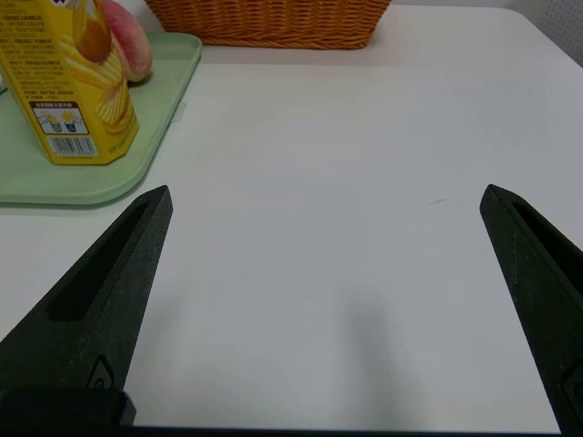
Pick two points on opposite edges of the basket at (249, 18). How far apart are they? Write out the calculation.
Real size ≈ 23.2 cm
Edge pixels: (158, 19), (379, 19)
Apparent size = 379 - 158 = 221 px
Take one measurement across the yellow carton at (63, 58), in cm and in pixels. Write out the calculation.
Real size ≈ 7.0 cm
Edge pixels: (8, 89), (111, 33)
Apparent size = sqrt((111 - 8)^2 + (89 - 33)^2) = 117 px
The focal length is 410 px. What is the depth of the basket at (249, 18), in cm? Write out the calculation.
Depth = focal length * real size / apparent size = 410 * 23.2 / 221 = 43.0 cm
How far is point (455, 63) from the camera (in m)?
0.436
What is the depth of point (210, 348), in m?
0.190
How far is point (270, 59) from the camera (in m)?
0.431
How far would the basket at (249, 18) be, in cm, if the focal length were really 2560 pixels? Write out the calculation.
Depth = focal length * real size / apparent size = 2560 * 23.2 / 221 = 268.7 cm
